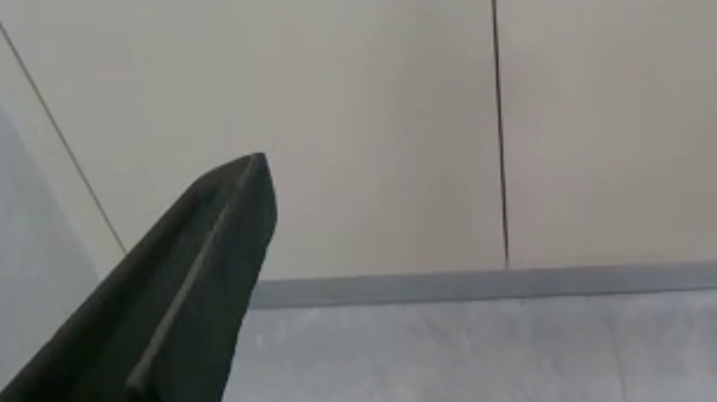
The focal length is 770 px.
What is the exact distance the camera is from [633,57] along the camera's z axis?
64.9 centimetres

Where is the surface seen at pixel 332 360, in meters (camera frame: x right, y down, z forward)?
(-0.028, 0.194, 0.955)

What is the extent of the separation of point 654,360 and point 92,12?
2.254 feet

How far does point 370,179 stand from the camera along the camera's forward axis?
30.92 inches

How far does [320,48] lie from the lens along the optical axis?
681 mm

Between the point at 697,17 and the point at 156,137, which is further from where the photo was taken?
the point at 156,137

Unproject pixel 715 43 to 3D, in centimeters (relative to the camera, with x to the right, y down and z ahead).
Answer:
(31.2, -14.0, 62.9)

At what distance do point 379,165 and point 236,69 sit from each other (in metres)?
0.164

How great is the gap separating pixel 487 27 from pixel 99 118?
0.367m

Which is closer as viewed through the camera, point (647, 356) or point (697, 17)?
point (697, 17)

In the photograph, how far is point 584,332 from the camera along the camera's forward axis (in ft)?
2.995

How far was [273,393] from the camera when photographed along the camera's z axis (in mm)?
940

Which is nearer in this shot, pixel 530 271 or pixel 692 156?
pixel 692 156

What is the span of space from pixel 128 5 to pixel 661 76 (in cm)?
45.9

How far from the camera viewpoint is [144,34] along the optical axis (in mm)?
691

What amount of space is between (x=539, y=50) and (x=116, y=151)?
41.3cm

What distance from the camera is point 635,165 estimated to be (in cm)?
73.8

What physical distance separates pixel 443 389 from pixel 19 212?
47.5 centimetres

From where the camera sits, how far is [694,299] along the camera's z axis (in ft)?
2.989

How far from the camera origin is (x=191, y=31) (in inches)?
26.92

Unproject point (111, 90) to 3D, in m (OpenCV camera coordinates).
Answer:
(-0.214, -0.098, 0.737)
